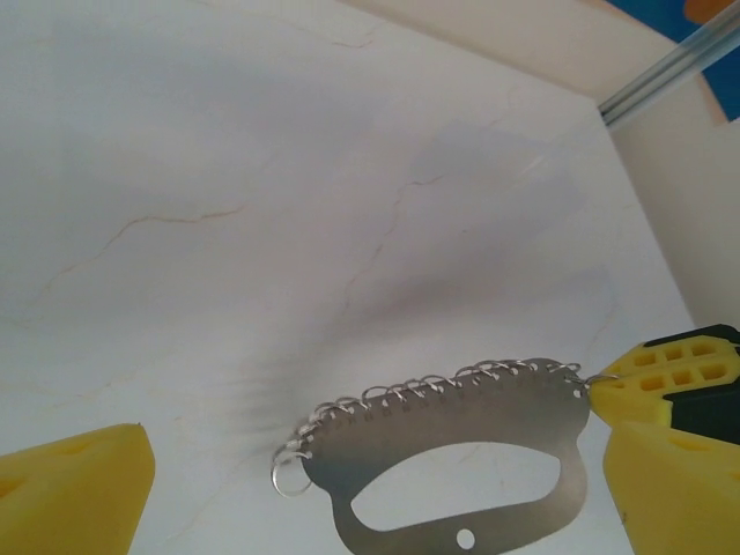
(1) Camera distance of point (71, 131)?
Solution: Looks like 29.3 cm.
(2) is point (289, 153) closer than 50 cm to the camera
(Y/N)
Solution: Y
(3) For the log: distance between point (71, 131) and point (664, 377)?
Solution: Somewhere around 36.7 cm.
